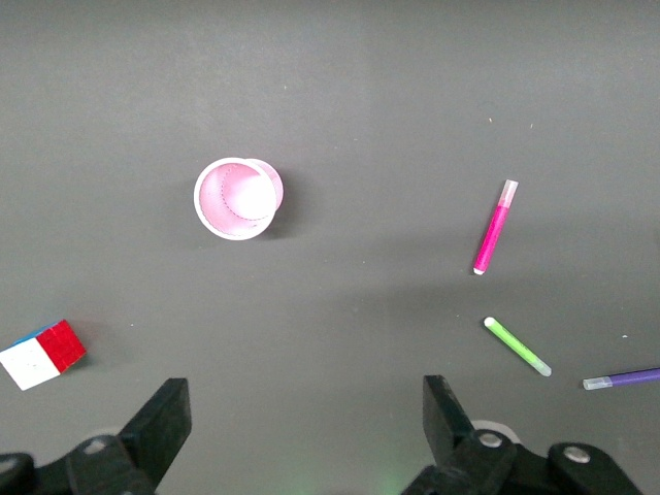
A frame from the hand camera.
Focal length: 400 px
For the pink cup @ column 239, row 191, what's the left/right correction for the gripper? Roughly is fine.
Left by 113 millimeters
What's the remaining forward stroke to the pink cup @ column 239, row 191? Roughly is fine.
373 millimeters
up or down in the cam view to aim at the pink cup @ column 239, row 191
Up
